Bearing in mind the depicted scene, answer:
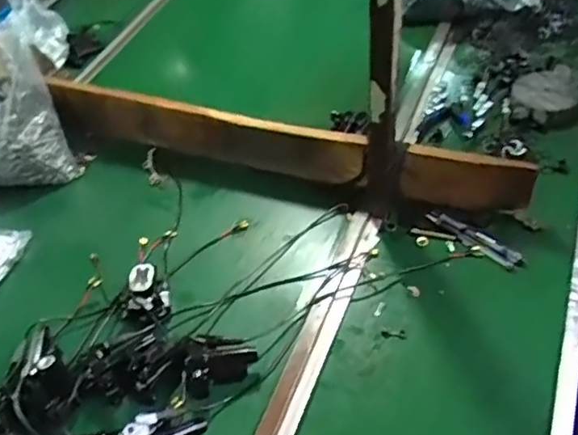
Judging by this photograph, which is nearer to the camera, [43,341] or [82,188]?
[43,341]

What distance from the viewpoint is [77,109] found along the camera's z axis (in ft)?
3.204

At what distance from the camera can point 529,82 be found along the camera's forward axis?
2.901 ft

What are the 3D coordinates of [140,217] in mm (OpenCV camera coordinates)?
(-232, -1, 891)

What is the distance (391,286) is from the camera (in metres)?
0.730

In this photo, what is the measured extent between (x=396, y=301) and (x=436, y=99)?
0.416 m

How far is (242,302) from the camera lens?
755 mm

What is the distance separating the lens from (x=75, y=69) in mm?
1194

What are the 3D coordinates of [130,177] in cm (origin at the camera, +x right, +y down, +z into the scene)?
(-25.8, -6.5, 92.9)

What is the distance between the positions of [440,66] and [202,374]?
0.726 meters

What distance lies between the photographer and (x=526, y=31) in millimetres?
1055

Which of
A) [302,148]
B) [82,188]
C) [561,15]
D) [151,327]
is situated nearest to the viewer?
[151,327]

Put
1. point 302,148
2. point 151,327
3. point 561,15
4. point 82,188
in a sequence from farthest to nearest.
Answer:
point 561,15
point 82,188
point 302,148
point 151,327

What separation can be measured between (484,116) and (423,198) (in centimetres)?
22.3

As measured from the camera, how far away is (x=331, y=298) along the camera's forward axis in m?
0.731

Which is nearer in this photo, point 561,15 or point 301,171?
point 301,171

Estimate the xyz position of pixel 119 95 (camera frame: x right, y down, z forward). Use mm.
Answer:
(-275, -197, 927)

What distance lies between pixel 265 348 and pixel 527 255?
1.154 ft

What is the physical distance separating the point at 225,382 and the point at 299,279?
16.9 centimetres

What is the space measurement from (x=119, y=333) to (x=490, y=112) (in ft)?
2.132

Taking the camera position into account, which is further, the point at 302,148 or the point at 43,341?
the point at 302,148

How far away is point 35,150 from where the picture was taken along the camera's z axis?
90.0 cm

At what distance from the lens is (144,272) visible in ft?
2.427
